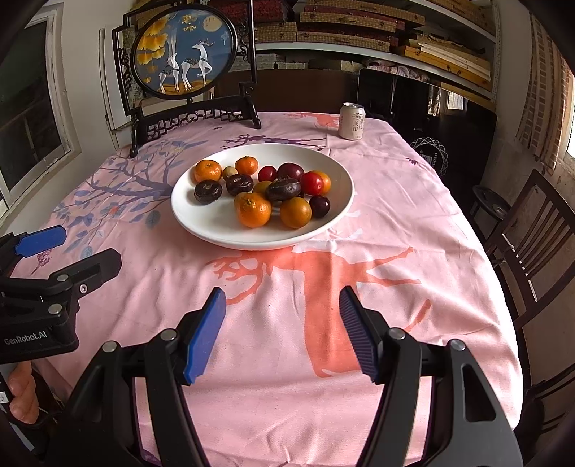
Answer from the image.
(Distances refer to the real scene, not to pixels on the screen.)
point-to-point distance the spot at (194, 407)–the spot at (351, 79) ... 135.1 cm.
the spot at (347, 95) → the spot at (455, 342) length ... 128.0 cm.
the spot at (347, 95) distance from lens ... 102.3 cm.
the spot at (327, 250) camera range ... 24.7 cm.
